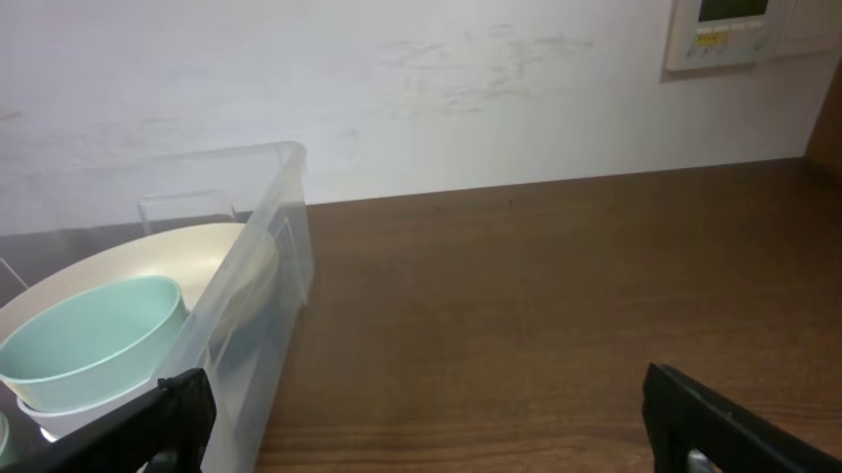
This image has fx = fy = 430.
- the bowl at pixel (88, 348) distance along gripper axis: 106mm
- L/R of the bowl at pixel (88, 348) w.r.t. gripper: left
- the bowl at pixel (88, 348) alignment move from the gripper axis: left: 175mm; down: 77mm
